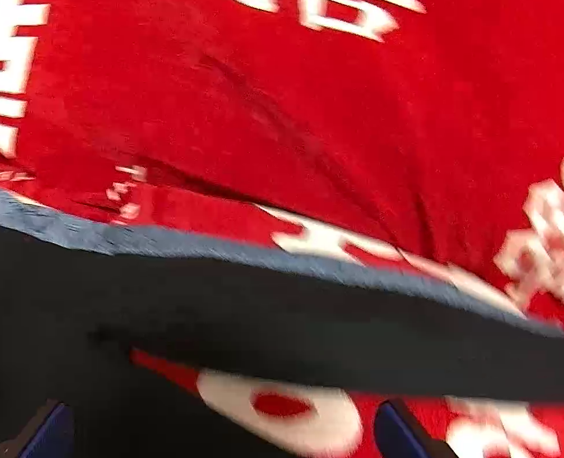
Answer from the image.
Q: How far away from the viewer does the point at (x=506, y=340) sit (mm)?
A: 307 millimeters
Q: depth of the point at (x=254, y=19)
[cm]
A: 34.0 centimeters
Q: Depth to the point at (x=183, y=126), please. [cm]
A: 38.1 centimeters
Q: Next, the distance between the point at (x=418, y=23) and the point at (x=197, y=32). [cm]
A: 23.8 centimeters
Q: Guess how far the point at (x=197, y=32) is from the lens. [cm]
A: 34.6 centimeters
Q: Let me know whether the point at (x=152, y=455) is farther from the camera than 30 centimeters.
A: No
